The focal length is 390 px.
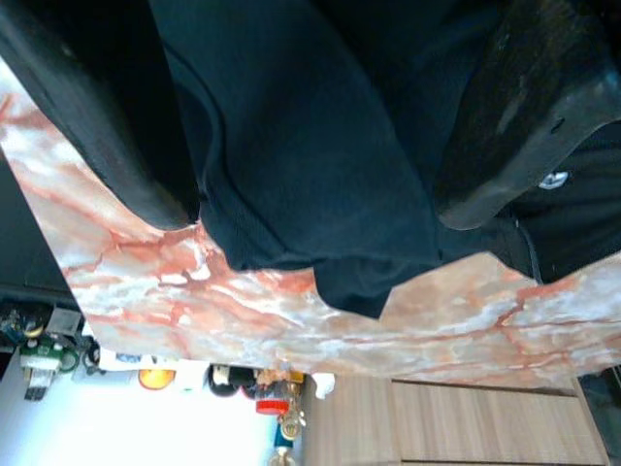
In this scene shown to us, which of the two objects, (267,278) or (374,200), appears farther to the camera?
(267,278)

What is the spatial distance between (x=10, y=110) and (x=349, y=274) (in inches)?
9.87

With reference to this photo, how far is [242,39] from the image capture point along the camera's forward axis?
0.135 metres

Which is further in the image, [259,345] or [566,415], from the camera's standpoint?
[566,415]

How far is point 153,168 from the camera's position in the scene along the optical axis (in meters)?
0.071

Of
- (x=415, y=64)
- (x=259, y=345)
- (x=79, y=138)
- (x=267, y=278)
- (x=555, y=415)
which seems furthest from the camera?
(x=555, y=415)

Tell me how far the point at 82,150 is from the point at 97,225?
23.4 cm

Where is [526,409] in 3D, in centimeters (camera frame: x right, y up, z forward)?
(50.1, -40.1, 89.8)

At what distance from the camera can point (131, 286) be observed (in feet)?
1.183

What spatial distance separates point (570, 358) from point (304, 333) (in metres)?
0.529

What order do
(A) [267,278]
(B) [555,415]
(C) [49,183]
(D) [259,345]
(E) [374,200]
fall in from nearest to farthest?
(E) [374,200]
(C) [49,183]
(A) [267,278]
(D) [259,345]
(B) [555,415]

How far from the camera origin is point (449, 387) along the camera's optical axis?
86.5cm

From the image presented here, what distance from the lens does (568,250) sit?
209mm

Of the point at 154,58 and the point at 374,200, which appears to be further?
the point at 374,200

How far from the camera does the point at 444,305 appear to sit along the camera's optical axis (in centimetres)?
44.3

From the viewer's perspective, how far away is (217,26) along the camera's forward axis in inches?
5.22

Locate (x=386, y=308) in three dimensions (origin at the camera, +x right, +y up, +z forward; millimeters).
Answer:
(86, -81, 449)

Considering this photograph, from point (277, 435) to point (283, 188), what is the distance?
3.905 feet

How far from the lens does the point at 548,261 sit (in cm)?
20.7

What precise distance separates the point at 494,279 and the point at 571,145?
1.207 feet

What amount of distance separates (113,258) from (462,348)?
499 millimetres

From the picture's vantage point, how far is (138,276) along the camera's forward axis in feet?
1.123

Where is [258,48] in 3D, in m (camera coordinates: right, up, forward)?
(-0.019, 0.067, 0.136)
